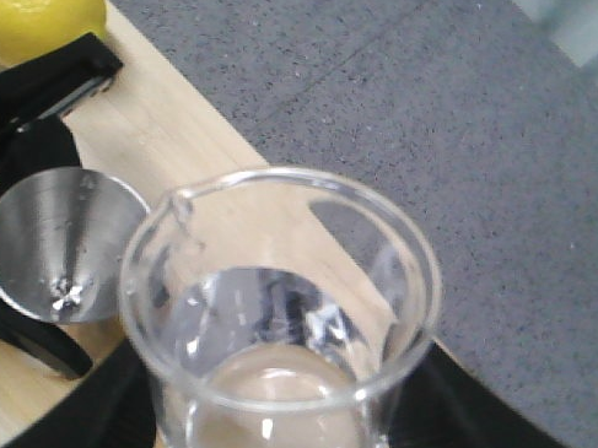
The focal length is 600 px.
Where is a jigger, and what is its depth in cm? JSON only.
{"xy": [59, 230], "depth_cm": 17.1}
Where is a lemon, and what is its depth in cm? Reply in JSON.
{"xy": [28, 0], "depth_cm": 27.0}
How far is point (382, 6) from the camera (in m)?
0.484
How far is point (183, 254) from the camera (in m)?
0.147
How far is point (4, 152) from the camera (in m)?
0.199
